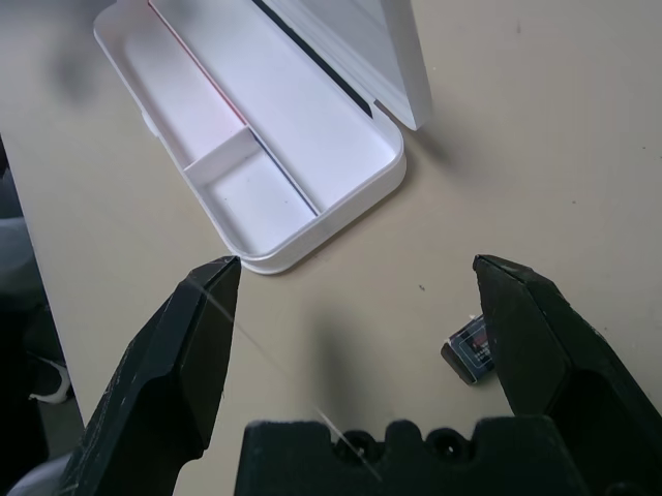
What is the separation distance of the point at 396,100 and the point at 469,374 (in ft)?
0.330

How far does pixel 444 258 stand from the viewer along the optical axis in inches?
6.27

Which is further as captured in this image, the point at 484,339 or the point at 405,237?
the point at 405,237

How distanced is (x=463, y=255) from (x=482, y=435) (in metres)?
0.105

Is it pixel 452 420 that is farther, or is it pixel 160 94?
pixel 160 94

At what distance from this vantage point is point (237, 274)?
0.117m

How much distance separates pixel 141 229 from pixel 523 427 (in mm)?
181

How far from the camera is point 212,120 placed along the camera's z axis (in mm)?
207

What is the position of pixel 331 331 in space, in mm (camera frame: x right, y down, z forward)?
(3, 32, 158)

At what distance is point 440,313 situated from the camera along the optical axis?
0.499 feet

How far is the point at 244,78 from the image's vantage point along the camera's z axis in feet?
0.696

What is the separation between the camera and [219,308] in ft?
0.338

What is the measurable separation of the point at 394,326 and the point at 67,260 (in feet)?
0.519

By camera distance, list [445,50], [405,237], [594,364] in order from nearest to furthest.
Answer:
[594,364] → [405,237] → [445,50]

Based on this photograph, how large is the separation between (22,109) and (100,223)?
11.3 cm

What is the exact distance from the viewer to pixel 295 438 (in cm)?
6.1

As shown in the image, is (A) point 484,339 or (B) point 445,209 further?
(B) point 445,209

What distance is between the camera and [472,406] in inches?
5.45

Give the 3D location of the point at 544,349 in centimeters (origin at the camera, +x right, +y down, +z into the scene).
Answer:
(4.6, 2.1, 8.4)

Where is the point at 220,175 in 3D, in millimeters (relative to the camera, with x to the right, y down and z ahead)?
(-49, -34, 192)

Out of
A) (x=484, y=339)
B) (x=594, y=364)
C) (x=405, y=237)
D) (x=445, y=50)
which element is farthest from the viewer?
(x=445, y=50)

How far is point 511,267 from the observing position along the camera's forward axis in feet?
0.351

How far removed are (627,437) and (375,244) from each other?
109mm
